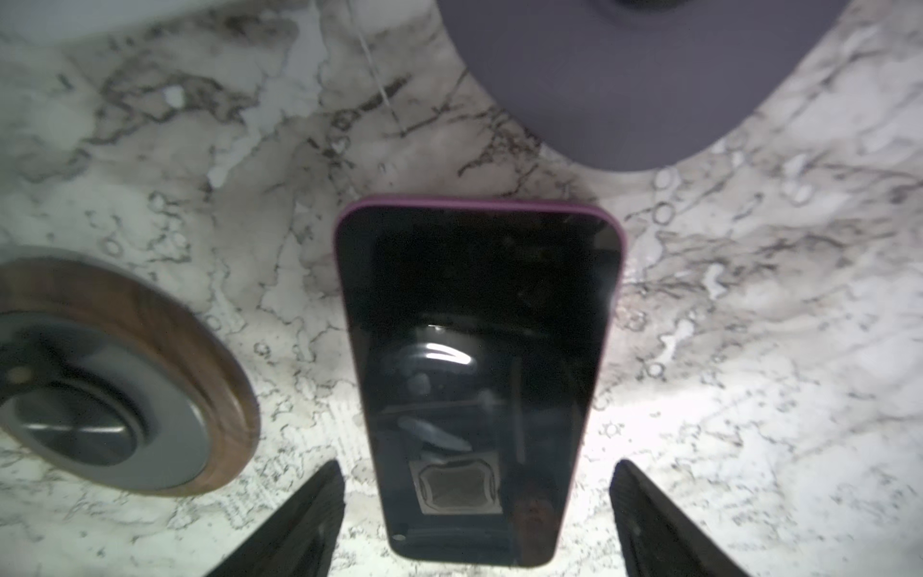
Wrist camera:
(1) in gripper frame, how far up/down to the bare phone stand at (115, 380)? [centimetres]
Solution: up 2.2
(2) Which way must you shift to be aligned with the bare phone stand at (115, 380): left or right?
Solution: left
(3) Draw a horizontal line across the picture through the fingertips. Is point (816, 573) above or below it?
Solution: below
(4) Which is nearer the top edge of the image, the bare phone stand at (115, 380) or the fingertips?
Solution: the bare phone stand at (115, 380)
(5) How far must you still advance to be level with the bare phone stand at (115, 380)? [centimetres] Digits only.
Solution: 1.4
